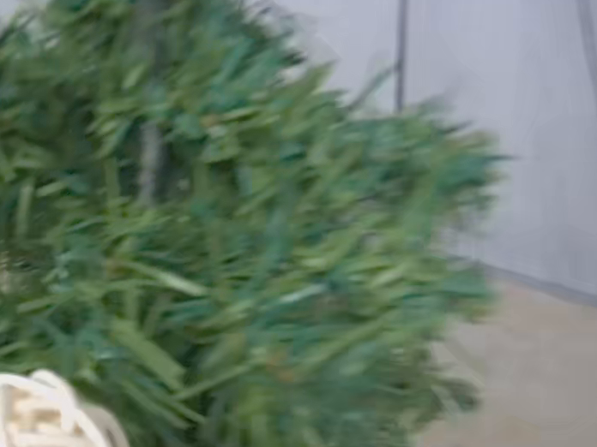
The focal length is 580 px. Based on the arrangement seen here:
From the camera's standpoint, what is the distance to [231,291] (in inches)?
5.16

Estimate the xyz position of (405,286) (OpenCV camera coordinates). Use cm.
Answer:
(2.1, 1.3, 13.3)

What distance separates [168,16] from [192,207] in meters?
0.04

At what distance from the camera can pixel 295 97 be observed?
0.477 feet

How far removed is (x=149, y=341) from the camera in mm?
124

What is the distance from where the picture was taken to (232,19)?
14.8 centimetres

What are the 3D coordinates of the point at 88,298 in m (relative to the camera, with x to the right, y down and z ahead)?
(-0.046, 0.015, 0.123)

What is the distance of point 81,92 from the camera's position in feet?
0.44

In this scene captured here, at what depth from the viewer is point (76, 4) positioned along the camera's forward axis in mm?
133

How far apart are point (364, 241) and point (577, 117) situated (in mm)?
521

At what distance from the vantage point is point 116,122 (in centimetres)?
13.4

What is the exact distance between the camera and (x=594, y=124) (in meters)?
0.61

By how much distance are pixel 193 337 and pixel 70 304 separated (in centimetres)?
2.9

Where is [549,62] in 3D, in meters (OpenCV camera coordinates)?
(0.190, -0.113, 0.597)

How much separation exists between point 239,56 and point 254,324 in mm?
58

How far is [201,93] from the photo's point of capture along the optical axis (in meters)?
0.14
